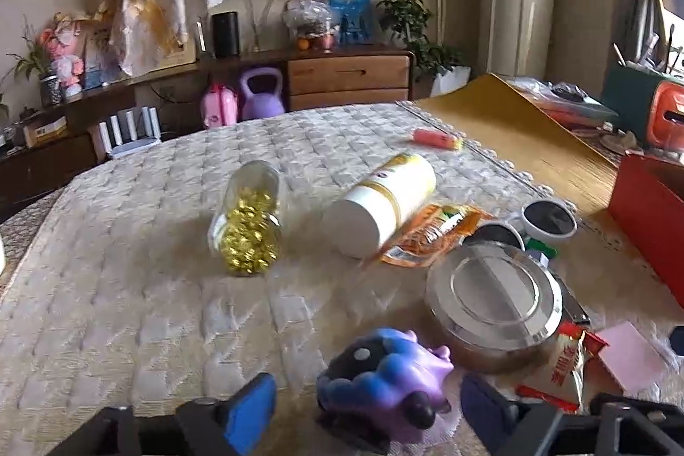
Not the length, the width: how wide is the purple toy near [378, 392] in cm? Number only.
5.0
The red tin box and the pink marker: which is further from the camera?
pink marker
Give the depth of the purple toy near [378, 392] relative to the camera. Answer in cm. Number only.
13.7
